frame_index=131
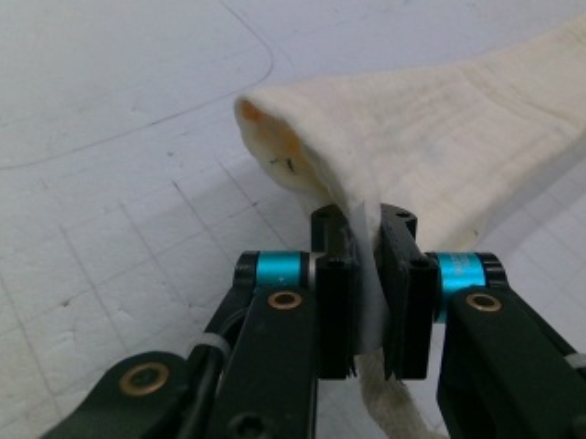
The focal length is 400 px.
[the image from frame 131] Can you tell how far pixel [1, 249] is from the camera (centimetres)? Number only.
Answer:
13
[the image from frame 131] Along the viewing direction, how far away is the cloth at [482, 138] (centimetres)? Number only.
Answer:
17
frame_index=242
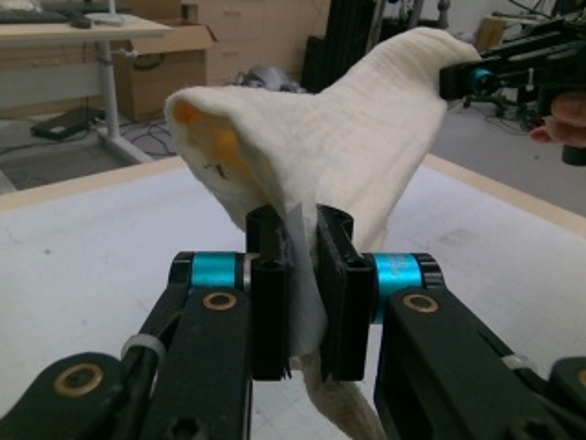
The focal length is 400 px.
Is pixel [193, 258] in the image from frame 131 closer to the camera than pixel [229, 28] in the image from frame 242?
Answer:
Yes.
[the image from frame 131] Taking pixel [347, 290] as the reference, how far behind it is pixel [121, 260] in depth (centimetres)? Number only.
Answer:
6
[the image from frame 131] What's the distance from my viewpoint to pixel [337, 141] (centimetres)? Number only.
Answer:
10
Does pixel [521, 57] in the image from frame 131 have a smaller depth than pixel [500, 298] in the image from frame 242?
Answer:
Yes.
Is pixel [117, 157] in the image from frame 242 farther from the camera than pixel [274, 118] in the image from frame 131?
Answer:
Yes.
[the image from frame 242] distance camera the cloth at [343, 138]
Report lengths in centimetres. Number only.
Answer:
19
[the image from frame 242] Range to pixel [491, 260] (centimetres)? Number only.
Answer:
43
